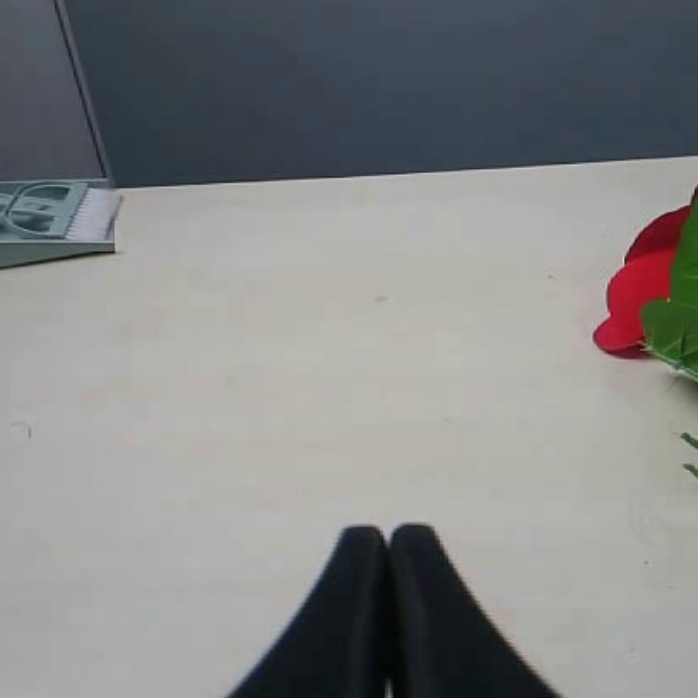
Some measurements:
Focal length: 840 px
Query: In the left-right direction, how far is the red flower @ column 688, row 257 from the fingers?
Result: 0.145 m to the right
Query: How much does the wrist need to advance for the fingertips to be even with the red flower @ column 688, row 257?
Result: 0.290 m
